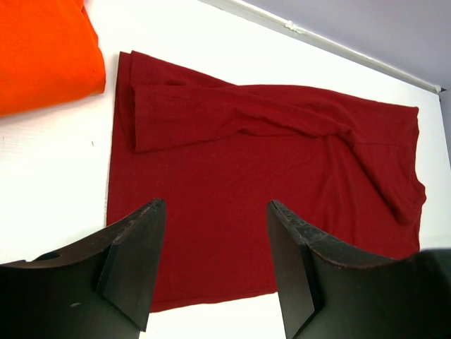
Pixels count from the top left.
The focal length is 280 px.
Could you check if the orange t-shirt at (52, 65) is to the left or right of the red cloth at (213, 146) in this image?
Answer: left
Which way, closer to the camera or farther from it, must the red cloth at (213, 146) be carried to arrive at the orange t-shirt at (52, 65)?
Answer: closer
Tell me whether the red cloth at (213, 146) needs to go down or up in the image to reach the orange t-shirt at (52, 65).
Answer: up
